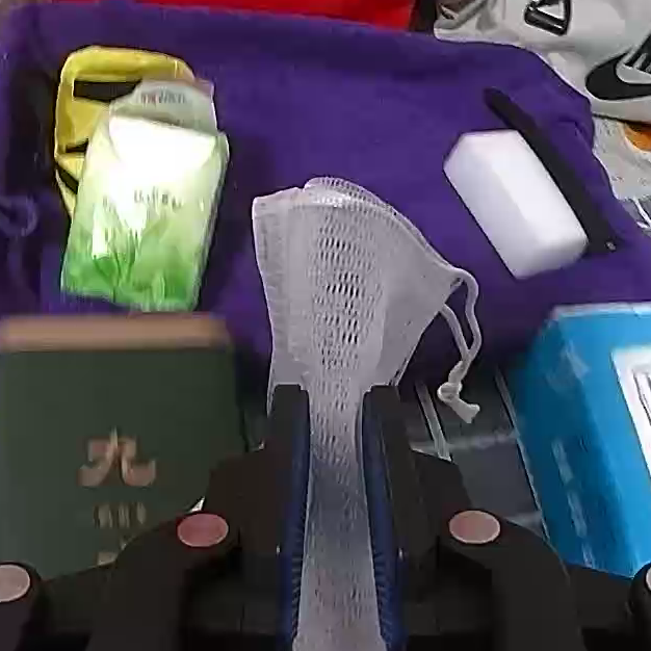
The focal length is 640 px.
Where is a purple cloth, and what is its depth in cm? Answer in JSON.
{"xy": [373, 109], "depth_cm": 37.6}
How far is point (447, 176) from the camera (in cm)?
35.8
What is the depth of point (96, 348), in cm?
18.1
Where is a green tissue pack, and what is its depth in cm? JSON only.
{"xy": [154, 165], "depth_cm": 24.0}
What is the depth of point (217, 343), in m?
0.196
